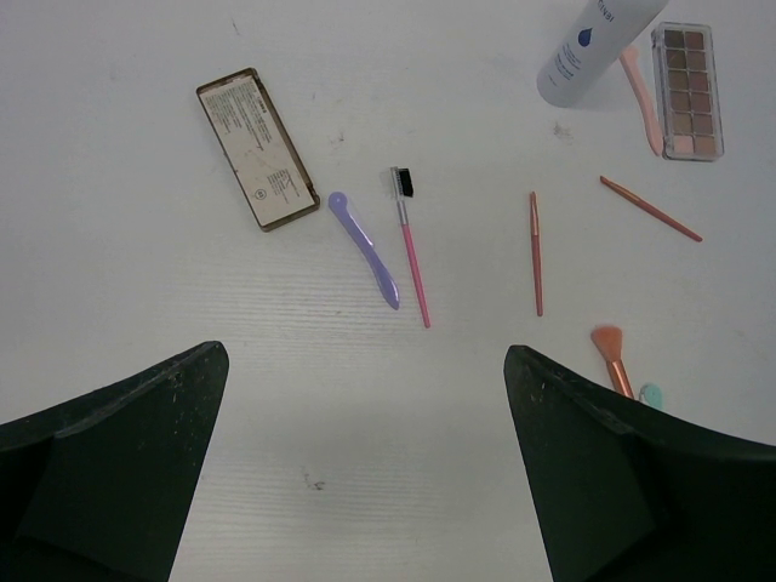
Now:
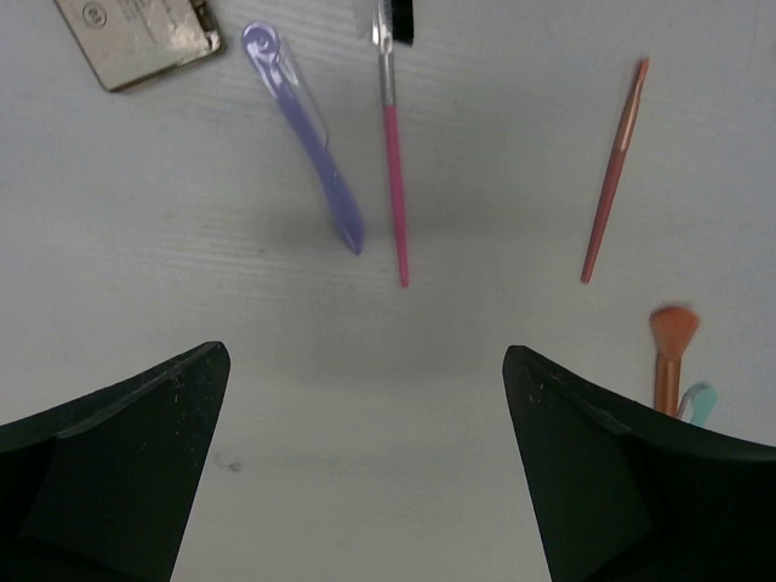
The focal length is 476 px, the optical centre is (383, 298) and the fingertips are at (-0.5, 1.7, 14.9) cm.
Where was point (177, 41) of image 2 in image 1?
[298, 202]
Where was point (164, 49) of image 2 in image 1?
[291, 205]
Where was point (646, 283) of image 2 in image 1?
[579, 313]
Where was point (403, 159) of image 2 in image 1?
[416, 253]
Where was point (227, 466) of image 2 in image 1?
[313, 484]
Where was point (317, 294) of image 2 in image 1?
[373, 337]
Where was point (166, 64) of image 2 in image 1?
[292, 212]
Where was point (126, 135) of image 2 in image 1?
[265, 251]
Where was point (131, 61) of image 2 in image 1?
[275, 212]
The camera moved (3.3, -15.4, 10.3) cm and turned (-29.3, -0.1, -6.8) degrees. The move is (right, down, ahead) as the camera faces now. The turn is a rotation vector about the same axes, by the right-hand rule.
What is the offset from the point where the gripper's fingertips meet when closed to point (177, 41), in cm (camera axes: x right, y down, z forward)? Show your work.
In image 1: (298, 202)
Lens distortion: small
With the camera's turn undone = (298, 202) rotated by (29.3, 0.1, 6.8) degrees = (307, -125)
Shift in y = -125 - 41 = -166 px
Pixels from centre = -125 - 298 = -423 px
Depth = (focal length × move down - pixels from centre × move ahead) / shift = (476 × (-15.4) - (-423) × 10.3) / (-166) = (-7330.4 - (-4356.9)) / (-166) = -2973.5 / (-166) = 17.9 cm
Right of the camera = (x - centre x) × depth / focal length = (177 - 383) × 17.9 / 476 = -7.7 cm
Down from the camera = (y - centre y) × depth / focal length = (41 - 298) × 17.9 / 476 = -9.7 cm
From the fingertips = (right, down, depth) - fingertips = (-7.7, -9.7, 17.9) - (-0.5, 1.7, 14.9) = (-7.2, -11.4, 3.0) cm
Between the fingers? no
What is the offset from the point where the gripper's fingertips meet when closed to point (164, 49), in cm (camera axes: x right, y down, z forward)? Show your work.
In image 1: (291, 205)
Lens distortion: small
With the camera's turn undone = (291, 205) rotated by (29.3, 0.1, 6.8) degrees = (297, -121)
Shift in y = -121 - 49 = -170 px
Pixels from centre = -121 - 298 = -419 px
Depth = (focal length × move down - pixels from centre × move ahead) / shift = (476 × (-15.4) - (-419) × 10.3) / (-170) = (-7330.4 - (-4315.7)) / (-170) = -3014.7 / (-170) = 17.7 cm
Right of the camera ≈ -8.3 cm
Down from the camera ≈ -9.4 cm
From the fingertips = (right, down, depth) - fingertips = (-8.3, -9.4, 17.7) - (-0.5, 1.7, 14.9) = (-7.8, -11.1, 2.8) cm
Between the fingers? no
